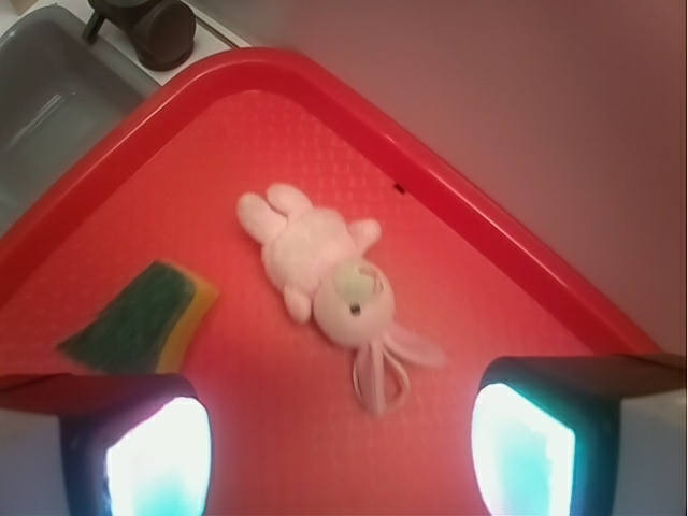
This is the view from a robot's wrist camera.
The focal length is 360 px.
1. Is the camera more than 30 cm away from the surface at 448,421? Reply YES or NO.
NO
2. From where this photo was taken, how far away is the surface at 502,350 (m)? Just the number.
0.178
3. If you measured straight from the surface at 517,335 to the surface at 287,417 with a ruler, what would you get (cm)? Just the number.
12.3
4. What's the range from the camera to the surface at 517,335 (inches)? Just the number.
7.1
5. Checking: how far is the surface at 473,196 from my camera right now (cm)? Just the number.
18.1
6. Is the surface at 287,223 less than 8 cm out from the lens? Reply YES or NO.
NO
